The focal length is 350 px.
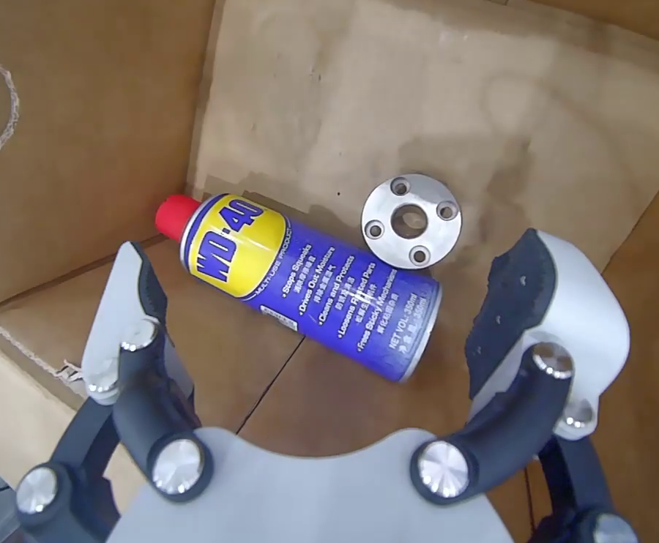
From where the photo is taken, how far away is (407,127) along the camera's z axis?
200mm

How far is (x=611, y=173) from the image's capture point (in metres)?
0.172

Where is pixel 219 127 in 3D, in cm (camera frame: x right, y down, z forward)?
(-8.2, -10.5, 24.5)

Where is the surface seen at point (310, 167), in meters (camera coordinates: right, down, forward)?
(-0.014, -0.071, 0.233)

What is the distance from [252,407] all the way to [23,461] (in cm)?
13.6

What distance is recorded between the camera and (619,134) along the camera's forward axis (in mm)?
163

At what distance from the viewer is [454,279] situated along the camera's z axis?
0.228 m

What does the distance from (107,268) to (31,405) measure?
0.298ft

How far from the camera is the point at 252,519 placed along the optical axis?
0.181ft

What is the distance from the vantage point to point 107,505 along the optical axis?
0.074m

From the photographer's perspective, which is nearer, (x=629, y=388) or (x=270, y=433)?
(x=629, y=388)

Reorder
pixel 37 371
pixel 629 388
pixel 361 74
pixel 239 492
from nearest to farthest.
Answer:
pixel 239 492
pixel 629 388
pixel 37 371
pixel 361 74

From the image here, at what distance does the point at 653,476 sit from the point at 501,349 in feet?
0.288

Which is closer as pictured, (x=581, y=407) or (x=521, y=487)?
(x=581, y=407)

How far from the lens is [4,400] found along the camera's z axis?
17.7cm

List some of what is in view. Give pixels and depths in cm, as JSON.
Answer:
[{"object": "red cap", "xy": [177, 216], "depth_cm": 23.1}, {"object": "open brown cardboard box", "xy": [53, 36], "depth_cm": 13.9}]

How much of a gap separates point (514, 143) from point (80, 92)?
23.2 centimetres

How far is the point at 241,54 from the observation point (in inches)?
8.52
